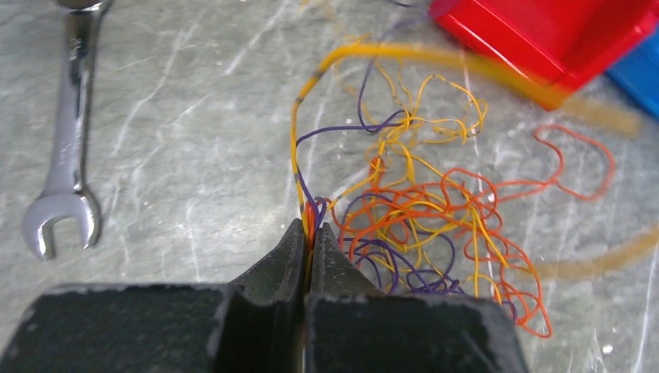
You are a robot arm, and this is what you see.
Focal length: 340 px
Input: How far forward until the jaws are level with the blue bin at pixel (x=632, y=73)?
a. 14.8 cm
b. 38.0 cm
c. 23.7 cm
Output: a
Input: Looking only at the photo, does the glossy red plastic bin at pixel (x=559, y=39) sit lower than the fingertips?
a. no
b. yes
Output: a
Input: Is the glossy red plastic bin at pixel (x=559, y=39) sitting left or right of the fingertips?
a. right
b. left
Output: a
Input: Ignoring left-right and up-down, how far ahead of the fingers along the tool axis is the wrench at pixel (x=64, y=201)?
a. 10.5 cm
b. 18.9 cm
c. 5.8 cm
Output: c
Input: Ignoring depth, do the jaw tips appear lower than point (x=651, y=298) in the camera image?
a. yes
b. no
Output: b
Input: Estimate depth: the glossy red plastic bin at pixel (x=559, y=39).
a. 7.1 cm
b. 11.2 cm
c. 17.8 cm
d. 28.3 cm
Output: d
